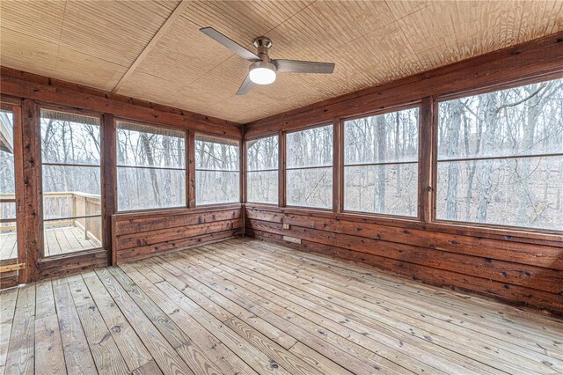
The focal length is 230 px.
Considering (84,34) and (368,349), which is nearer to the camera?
(368,349)

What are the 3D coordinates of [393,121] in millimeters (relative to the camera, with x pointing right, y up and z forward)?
(1573, 932, 3223)

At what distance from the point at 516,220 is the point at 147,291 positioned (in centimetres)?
410

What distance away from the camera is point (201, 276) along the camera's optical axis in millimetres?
3062

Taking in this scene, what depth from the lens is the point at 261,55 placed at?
84.6 inches

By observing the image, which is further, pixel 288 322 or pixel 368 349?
pixel 288 322

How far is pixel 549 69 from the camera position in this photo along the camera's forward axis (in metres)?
2.19

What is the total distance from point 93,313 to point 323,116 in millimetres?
3903

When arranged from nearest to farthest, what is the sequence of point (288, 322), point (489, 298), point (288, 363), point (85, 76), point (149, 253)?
1. point (288, 363)
2. point (288, 322)
3. point (489, 298)
4. point (85, 76)
5. point (149, 253)

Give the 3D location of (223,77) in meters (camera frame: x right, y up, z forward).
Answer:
(-0.76, 1.44, 2.99)

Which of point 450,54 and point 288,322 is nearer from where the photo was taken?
point 288,322

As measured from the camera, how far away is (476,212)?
261 centimetres

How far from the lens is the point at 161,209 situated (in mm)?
4137

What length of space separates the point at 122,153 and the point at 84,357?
2964 mm

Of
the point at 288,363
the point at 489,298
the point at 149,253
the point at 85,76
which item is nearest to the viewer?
the point at 288,363

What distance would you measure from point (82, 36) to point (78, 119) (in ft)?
5.35

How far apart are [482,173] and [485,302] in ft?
4.53

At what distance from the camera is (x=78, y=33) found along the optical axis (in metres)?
2.11

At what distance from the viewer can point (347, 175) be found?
3.72 m

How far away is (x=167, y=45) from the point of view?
90.9 inches

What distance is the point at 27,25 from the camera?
199 centimetres

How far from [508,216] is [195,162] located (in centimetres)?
472

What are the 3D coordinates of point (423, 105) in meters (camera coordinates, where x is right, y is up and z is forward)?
(1.80, 1.04, 2.91)
